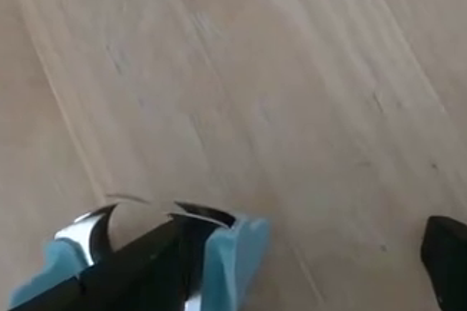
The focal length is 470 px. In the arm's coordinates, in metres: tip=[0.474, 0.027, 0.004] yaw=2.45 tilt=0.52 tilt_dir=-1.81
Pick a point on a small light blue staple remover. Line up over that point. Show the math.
Small light blue staple remover: pixel (189, 290)
Going straight down, the gripper lands at: (310, 235)
Offset right in the picture ≈ -0.024 m
Offset up in the picture ≈ -0.011 m
Picture right, in the arm's axes = (cos(yaw), sin(yaw)) = (cos(2.45), sin(2.45)) = (-0.770, 0.638)
Picture up, in the arm's axes = (-sin(yaw), cos(yaw)) = (-0.638, -0.770)
Move = offset right · picture right + offset up · picture up = -0.024 · (-0.770, 0.638) + (-0.011) · (-0.638, -0.770) = (0.025, -0.007) m
Target = tip + move = (0.474, 0.027) + (0.025, -0.007) = (0.499, 0.020) m
Distance to move = √(0.025² + (-0.007)²) = 0.026 m
Lined up before the move (within 0.02 m)? 0.026 ≥ 0.02, so no
